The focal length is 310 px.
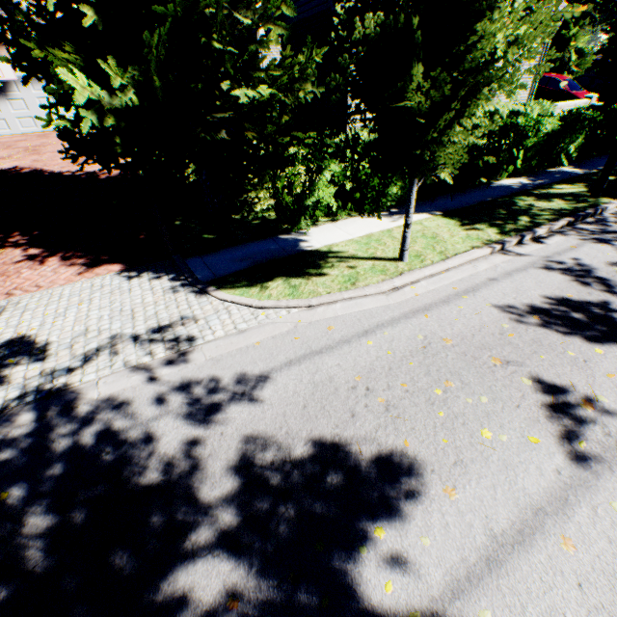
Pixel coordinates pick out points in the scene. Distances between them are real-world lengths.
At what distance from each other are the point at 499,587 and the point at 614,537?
3.60 ft

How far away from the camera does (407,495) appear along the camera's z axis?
280 cm

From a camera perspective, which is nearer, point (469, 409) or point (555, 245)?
point (469, 409)

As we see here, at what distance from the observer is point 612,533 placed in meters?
2.50

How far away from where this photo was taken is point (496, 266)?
6098 mm

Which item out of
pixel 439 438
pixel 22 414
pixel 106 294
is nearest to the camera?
pixel 439 438

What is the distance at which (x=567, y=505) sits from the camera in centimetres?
268

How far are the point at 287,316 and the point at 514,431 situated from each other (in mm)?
3300

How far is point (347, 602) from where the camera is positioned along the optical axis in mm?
2246

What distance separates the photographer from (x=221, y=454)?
10.5 feet

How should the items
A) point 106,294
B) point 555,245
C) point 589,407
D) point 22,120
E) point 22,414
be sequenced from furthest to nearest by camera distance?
point 22,120 > point 555,245 > point 106,294 > point 22,414 > point 589,407

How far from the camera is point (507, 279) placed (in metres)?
5.70

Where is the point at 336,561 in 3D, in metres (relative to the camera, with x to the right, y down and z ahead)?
(0.22, 2.00, 2.44)

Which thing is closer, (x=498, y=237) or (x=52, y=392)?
(x=52, y=392)

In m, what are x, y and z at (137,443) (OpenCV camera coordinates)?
(-1.85, 1.47, 3.34)

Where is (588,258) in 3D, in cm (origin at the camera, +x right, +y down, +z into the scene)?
(558, -99, 614)

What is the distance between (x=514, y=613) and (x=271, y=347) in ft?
11.2

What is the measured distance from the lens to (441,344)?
4379mm

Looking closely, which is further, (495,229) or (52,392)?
(495,229)

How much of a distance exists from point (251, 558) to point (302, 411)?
1425 millimetres

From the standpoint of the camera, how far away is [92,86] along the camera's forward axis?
17.4 feet

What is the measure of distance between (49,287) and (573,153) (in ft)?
54.5

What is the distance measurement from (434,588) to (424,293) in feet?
13.5
